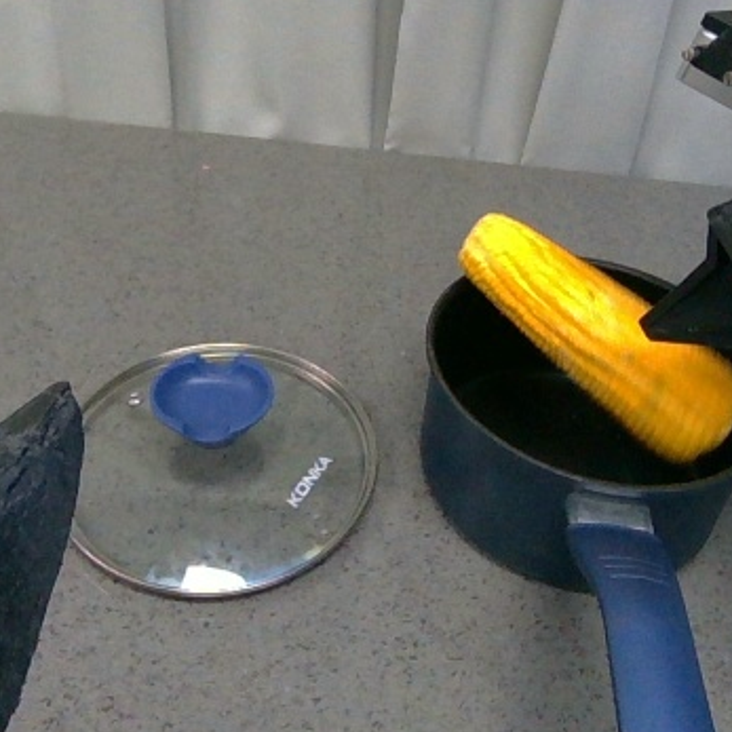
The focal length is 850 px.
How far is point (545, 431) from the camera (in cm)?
47.2
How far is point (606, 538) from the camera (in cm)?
32.9
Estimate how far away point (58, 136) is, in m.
0.76
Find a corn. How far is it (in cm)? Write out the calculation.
Pixel: (676, 395)
Edges: (470, 230), (727, 436)
Size in the image = √((727 − 470)² + (436 − 230)²) = 329 px
True size ≈ 15.5 cm
Distance = focal length × true size ÷ size in the image = 850 × 15.5 ÷ 329 = 40.0 cm
